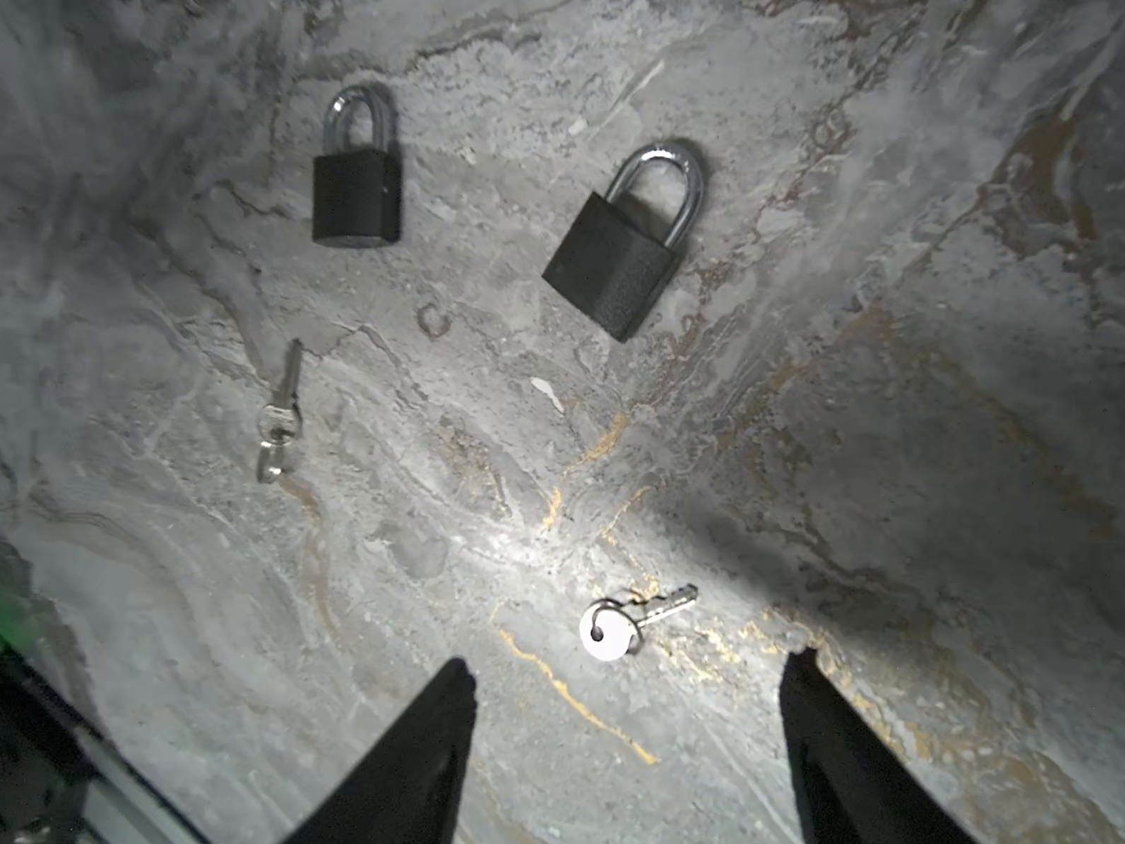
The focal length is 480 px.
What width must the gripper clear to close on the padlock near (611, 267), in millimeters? 32 mm
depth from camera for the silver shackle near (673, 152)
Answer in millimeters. 133 mm
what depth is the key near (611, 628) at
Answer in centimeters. 15.2 cm
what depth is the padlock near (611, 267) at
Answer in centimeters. 13.5 cm
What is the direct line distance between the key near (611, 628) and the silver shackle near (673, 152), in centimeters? 13.5 cm
